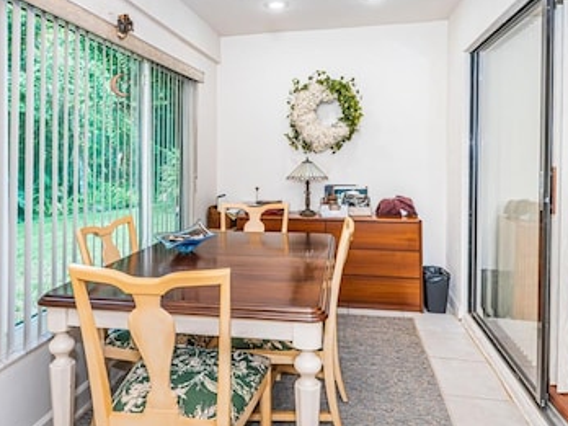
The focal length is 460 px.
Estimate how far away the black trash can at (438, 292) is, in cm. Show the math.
Edges: (436, 266), (436, 313)
Actual span: about 39.3 cm
Span in pixels = 313 - 266 = 47 px
Distance from the camera = focal length * actual span / span in pixels = 460 * 39.3 / 47 = 384.6 cm
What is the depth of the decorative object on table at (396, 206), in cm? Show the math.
Edges: (375, 210), (416, 209)
Actual span: about 35.2 cm
Span in pixels = sqrt((416 - 375)^2 + (210 - 209)^2) = 41 px
Distance from the camera = focal length * actual span / span in pixels = 460 * 35.2 / 41 = 394.9 cm
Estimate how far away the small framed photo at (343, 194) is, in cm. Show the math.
Edges: (323, 197), (369, 198)
Actual span: about 42.4 cm
Span in pixels = sqrt((369 - 323)^2 + (198 - 197)^2) = 46 px
Distance from the camera = focal length * actual span / span in pixels = 460 * 42.4 / 46 = 424.0 cm
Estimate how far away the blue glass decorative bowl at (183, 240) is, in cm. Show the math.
Edges: (165, 247), (213, 232)
Actual span: about 25.1 cm
Span in pixels = sqrt((213 - 165)^2 + (247 - 232)^2) = 50 px
Distance from the camera = focal length * actual span / span in pixels = 460 * 25.1 / 50 = 230.9 cm
